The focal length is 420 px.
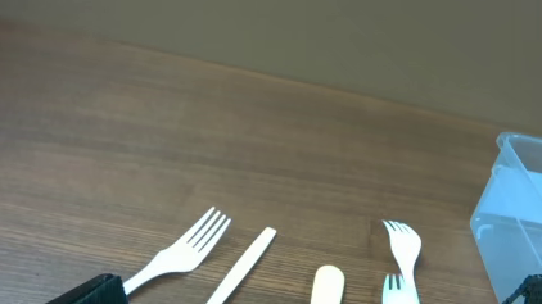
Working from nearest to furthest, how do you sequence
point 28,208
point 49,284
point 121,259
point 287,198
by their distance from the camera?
point 49,284 < point 121,259 < point 28,208 < point 287,198

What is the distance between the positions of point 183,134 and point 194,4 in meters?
0.213

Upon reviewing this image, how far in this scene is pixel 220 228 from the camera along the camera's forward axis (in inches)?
13.54

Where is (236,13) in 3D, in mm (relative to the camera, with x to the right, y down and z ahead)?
(-44, -185, 564)

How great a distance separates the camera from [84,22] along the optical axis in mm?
599

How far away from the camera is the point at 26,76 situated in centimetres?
49.3

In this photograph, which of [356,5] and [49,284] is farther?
[356,5]

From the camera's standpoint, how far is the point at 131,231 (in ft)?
1.080

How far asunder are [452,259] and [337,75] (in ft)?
1.071

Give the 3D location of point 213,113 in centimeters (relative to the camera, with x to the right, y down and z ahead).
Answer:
(-6.4, -4.4, 49.1)

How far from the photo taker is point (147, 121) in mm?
456

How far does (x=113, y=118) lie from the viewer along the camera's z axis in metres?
0.451

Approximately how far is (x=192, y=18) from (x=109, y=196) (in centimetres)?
31.0

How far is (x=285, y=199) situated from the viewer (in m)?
0.386

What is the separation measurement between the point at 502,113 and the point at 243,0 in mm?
414

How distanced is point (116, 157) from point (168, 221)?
96mm

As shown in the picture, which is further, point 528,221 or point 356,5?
point 356,5

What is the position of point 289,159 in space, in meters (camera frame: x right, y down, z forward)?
(0.021, 0.008, 0.439)

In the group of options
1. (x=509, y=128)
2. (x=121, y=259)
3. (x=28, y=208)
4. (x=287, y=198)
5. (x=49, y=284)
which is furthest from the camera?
(x=509, y=128)

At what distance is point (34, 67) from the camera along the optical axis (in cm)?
51.3

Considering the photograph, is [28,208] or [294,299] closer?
[294,299]

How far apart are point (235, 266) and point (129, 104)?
249 millimetres

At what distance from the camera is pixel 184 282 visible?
297 mm
